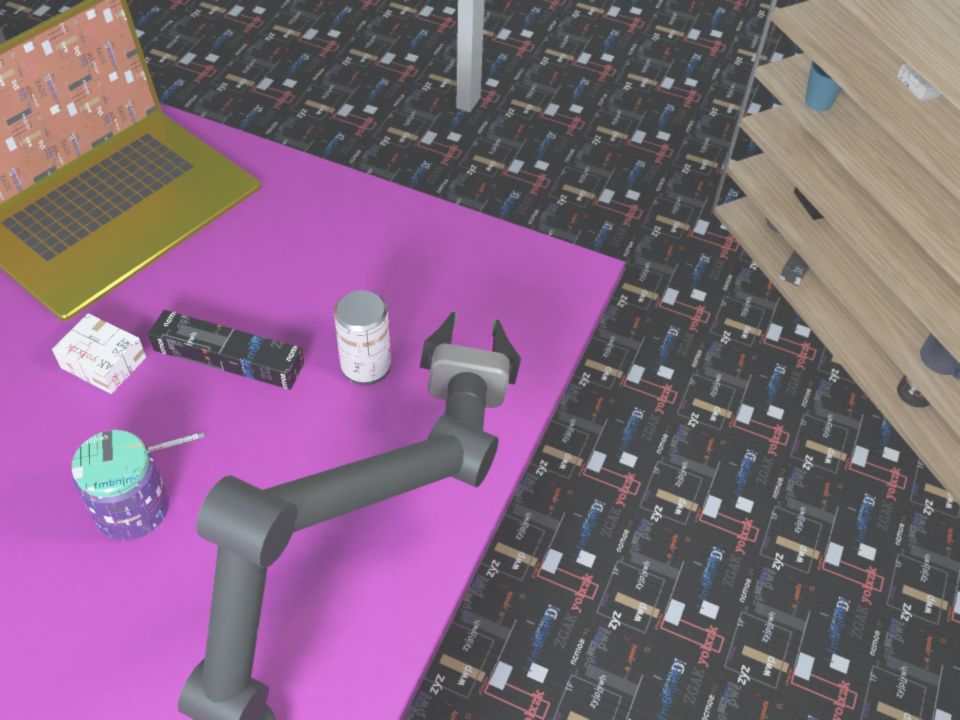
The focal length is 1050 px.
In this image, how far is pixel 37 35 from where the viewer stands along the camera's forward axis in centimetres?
143.5

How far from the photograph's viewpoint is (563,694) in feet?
5.720

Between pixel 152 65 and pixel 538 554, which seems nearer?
pixel 538 554

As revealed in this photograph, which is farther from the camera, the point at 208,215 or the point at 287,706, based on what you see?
the point at 208,215

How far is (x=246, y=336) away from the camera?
4.476 ft

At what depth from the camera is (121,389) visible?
1353 mm

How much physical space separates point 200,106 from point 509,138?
2.547 ft

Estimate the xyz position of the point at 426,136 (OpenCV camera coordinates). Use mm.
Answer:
(-131, -549, 2568)

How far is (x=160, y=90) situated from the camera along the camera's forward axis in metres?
2.642

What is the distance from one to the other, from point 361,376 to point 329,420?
70 mm

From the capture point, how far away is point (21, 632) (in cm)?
115.3

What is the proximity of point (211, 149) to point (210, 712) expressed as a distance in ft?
3.077

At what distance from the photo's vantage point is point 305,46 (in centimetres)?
276.8

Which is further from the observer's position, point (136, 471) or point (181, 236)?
point (181, 236)

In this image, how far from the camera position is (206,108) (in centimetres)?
260.6

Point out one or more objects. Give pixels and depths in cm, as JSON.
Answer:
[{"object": "pencil", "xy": [176, 442], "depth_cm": 130.0}, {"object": "jar", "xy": [120, 484], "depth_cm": 114.0}]

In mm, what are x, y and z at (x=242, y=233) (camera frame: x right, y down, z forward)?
(-347, -185, 1526)

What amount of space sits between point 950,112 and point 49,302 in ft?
4.984
